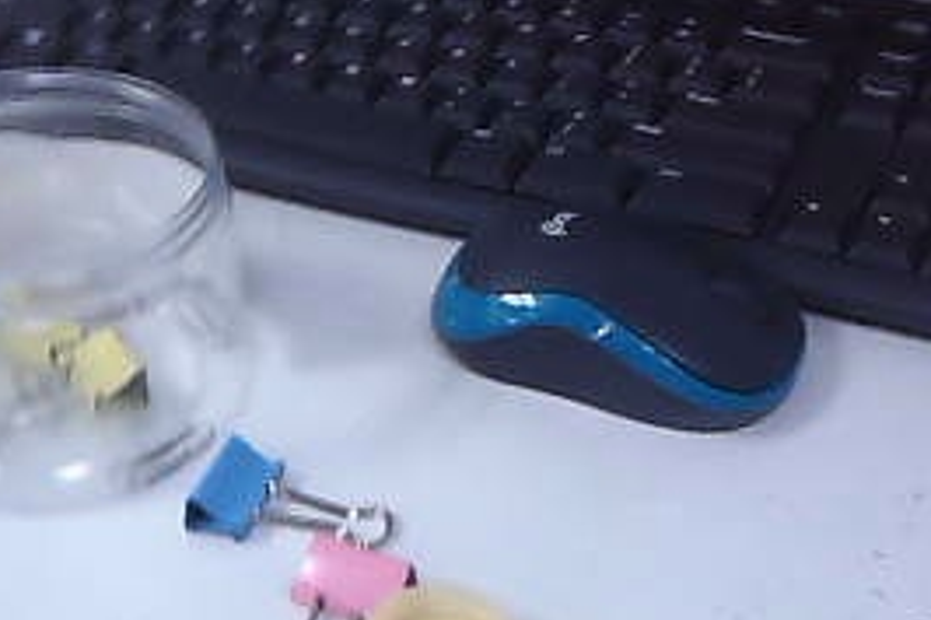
the mouse estimated length: 9 cm
width (the mouse): 5 cm
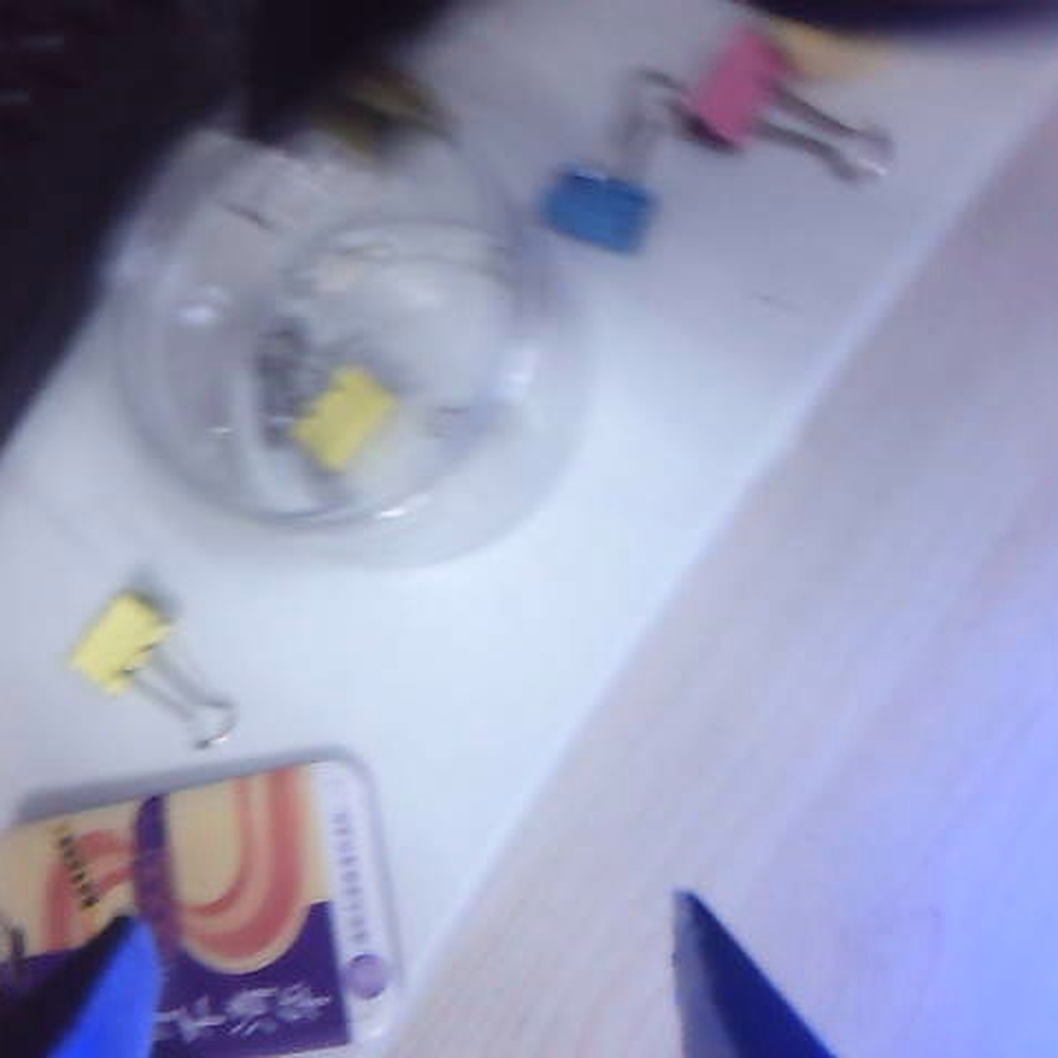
the pink clip estimated length: 3 cm
